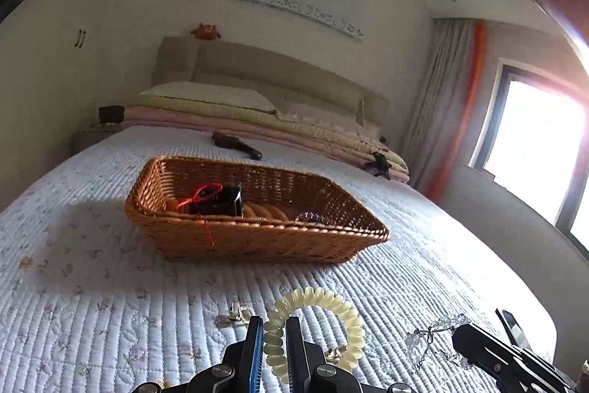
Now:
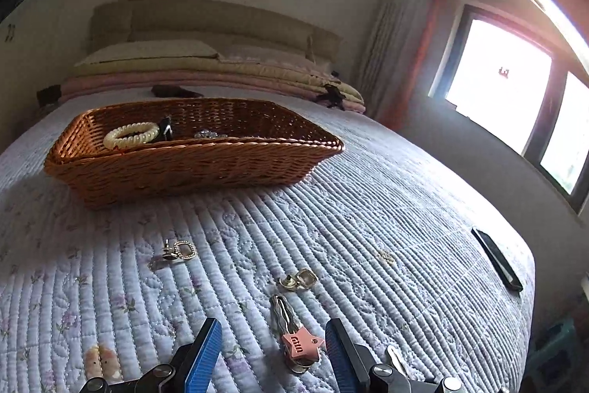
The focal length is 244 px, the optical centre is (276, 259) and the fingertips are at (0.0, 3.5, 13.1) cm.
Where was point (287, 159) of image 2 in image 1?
[340, 244]
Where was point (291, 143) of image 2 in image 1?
[346, 232]
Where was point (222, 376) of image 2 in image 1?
out of view
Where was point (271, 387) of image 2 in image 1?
out of view
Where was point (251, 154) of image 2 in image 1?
[311, 239]
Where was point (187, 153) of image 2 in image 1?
[259, 232]
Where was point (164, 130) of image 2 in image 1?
[235, 199]
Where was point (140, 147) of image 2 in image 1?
[220, 218]
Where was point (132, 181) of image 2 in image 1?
[205, 244]
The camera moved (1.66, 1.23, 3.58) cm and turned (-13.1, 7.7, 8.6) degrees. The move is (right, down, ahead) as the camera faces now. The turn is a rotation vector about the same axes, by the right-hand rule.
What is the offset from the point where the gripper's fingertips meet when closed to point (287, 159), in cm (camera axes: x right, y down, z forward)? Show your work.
Match in image 1: (340, 244)
Lens distortion: too large to triangulate
Estimated depth: about 21.6 cm
Right of the camera: about 1.0 cm
Down from the camera: about -9.4 cm
From the fingertips = (right, down, depth) - fingertips = (1.0, -9.4, 21.6) - (0.0, 3.5, 13.1) = (1.0, -12.9, 8.5) cm
Would closing now pinch that exact spot? no
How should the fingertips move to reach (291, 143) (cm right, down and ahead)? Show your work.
Match in image 1: (346, 232)
Lens distortion: too large to triangulate
Estimated depth: about 19.1 cm
Right of the camera: about 1.3 cm
Down from the camera: about -9.9 cm
From the fingertips = (right, down, depth) - fingertips = (1.3, -9.9, 19.1) - (0.0, 3.5, 13.1) = (1.3, -13.4, 6.0) cm
Would closing now pinch that exact spot? no
